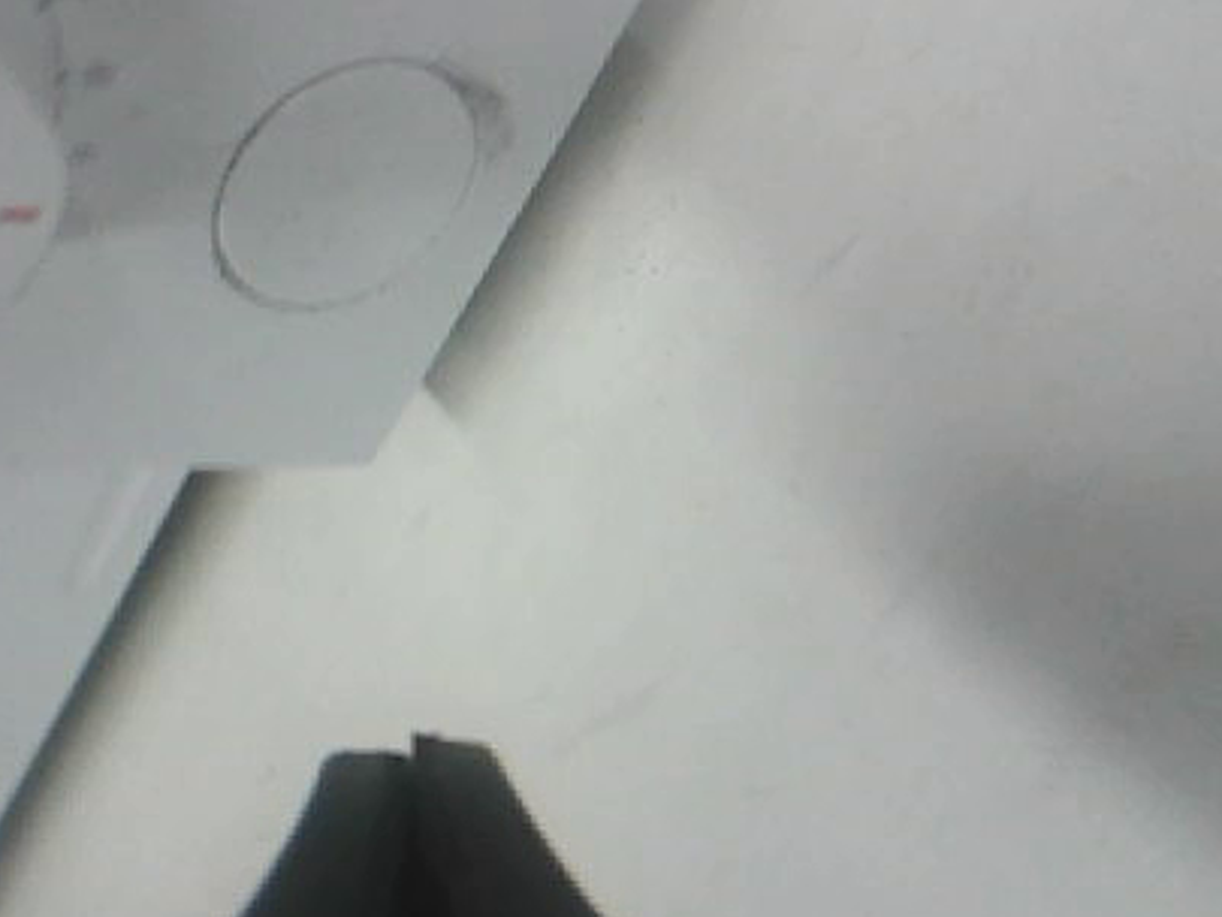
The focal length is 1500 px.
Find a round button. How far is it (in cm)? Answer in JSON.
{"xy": [348, 182], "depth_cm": 18.0}
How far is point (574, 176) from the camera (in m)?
0.216
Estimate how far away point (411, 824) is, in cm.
10.1
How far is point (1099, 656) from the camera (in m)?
0.160
